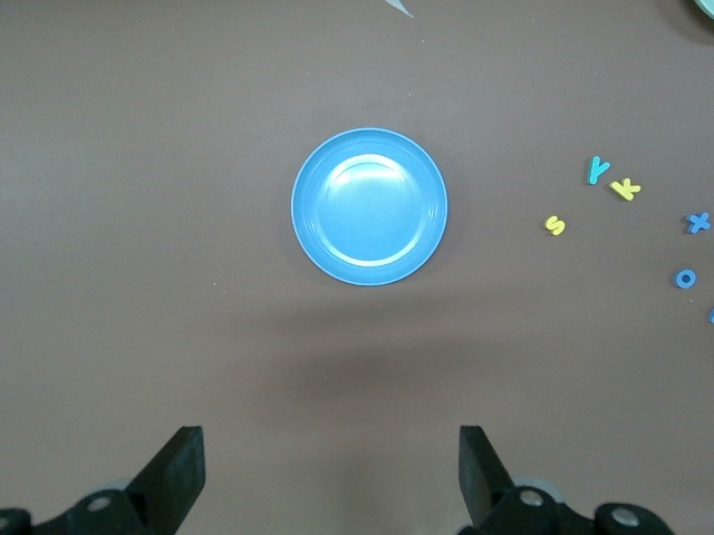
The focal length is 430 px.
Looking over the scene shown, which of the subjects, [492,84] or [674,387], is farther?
[674,387]

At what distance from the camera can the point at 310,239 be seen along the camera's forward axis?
560 millimetres

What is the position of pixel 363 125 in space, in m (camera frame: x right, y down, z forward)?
(0.003, -0.189, 0.554)

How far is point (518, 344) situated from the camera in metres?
0.592

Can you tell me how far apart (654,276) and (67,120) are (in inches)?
31.64

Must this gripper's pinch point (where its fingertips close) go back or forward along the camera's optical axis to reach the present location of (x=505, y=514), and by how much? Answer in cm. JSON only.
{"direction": "back", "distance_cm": 6.4}

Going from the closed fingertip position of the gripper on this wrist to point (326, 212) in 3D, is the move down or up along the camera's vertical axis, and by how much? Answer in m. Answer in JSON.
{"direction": "up", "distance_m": 0.140}

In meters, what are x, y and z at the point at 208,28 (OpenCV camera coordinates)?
(-0.192, -0.307, 0.539)

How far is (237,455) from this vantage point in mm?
632

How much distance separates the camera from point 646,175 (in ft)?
1.812

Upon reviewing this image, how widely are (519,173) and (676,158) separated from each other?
200 millimetres

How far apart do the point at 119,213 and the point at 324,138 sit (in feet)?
0.965

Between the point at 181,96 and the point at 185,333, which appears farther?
the point at 185,333

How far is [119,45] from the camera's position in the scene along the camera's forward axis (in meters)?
0.546

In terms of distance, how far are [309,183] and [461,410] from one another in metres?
0.377

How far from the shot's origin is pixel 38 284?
1.968ft

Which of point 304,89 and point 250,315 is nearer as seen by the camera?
point 304,89

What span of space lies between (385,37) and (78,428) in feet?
2.281

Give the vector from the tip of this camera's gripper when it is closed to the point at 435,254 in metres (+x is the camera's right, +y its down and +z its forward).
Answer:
(0.110, -0.086, 0.413)

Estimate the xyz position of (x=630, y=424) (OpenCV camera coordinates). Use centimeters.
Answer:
(38.1, 21.4, 60.4)

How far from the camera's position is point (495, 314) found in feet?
1.924

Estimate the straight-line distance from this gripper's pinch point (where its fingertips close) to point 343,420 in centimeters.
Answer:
47.8

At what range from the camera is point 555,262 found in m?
0.574

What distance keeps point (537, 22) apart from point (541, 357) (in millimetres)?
430

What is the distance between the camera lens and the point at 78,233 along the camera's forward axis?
0.587m
